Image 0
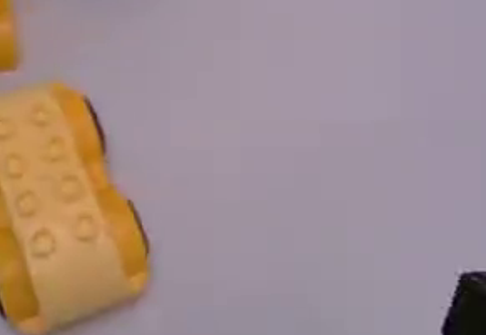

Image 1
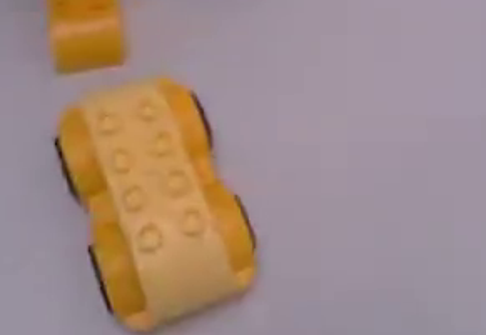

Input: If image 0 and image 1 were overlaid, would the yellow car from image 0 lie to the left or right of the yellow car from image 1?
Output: Left
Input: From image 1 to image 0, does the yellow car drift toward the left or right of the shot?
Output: Left
